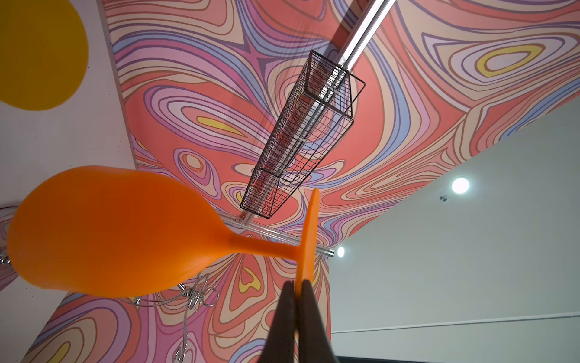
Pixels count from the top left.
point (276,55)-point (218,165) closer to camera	point (276,55)
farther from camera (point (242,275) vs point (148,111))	point (242,275)
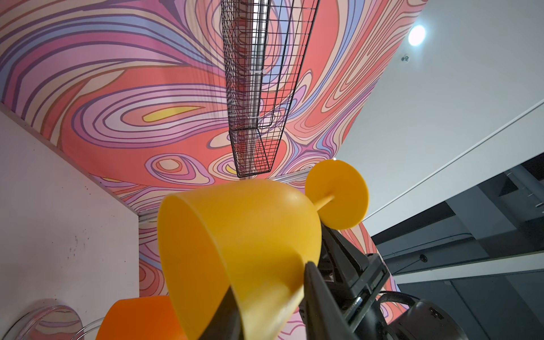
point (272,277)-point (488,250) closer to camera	point (272,277)
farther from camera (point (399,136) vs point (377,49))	point (399,136)
